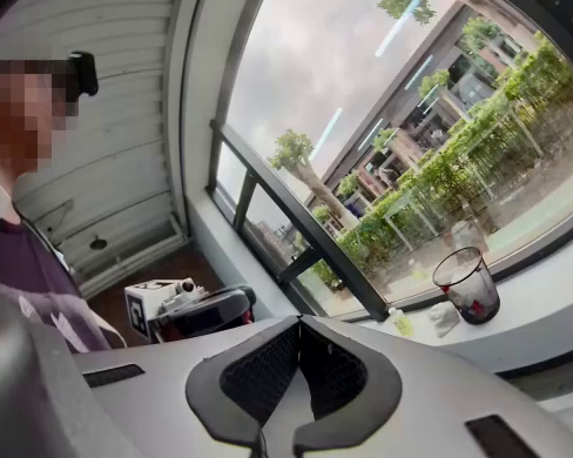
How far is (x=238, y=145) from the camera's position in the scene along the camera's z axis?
48.74 inches

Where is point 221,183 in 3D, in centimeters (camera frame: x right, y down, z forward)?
(-70.3, -48.5, 183.2)

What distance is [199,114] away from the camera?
1.21m

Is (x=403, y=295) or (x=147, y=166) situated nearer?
(x=403, y=295)

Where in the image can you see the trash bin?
(467,285)

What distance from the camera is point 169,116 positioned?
112.7cm

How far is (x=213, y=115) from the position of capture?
129.8 centimetres

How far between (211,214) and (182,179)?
0.48m

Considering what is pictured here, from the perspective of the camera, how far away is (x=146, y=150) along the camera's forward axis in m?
1.34

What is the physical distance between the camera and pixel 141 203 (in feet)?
5.52

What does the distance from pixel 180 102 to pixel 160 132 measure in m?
0.39

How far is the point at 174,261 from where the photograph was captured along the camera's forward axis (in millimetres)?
2205

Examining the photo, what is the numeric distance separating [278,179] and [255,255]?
82.6 centimetres

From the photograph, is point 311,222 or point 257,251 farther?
point 257,251

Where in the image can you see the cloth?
(443, 315)

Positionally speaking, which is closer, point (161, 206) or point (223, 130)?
point (223, 130)

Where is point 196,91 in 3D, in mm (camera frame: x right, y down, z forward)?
(-674, -1011, 1045)

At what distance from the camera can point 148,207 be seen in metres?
1.79

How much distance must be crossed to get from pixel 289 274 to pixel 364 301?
0.68m
